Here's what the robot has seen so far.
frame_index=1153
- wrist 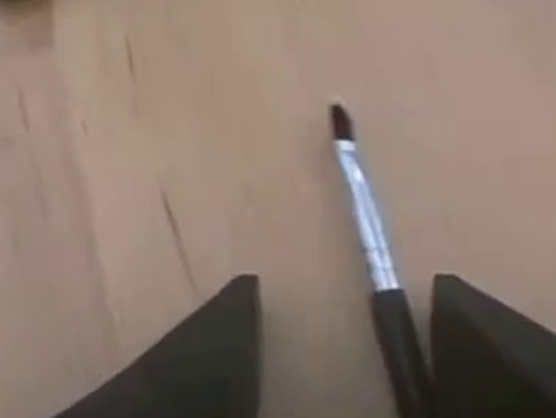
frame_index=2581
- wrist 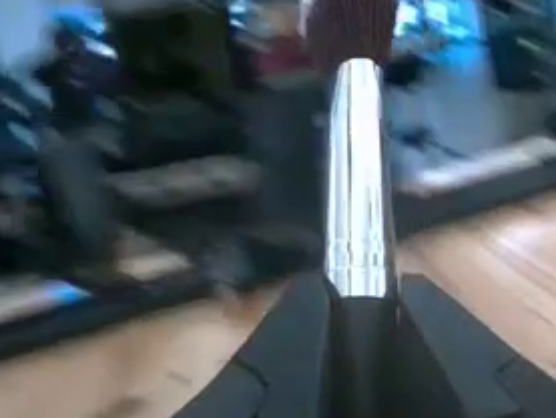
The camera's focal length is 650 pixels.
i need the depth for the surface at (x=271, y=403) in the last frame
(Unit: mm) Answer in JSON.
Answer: {"estimate_mm": 65}
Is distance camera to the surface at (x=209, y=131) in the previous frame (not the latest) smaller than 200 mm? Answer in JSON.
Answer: {"estimate": true}
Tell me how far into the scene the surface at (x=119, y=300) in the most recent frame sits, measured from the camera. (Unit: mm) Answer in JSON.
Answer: {"estimate_mm": 635}
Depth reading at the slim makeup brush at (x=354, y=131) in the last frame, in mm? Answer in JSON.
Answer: {"estimate_mm": 110}
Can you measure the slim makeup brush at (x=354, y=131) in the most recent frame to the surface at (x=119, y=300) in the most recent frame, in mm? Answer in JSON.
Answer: {"estimate_mm": 559}
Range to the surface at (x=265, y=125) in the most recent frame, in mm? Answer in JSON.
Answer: {"estimate_mm": 252}
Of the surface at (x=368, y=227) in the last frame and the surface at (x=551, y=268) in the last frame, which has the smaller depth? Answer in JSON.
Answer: {"estimate": "surface at (x=368, y=227) in the last frame"}
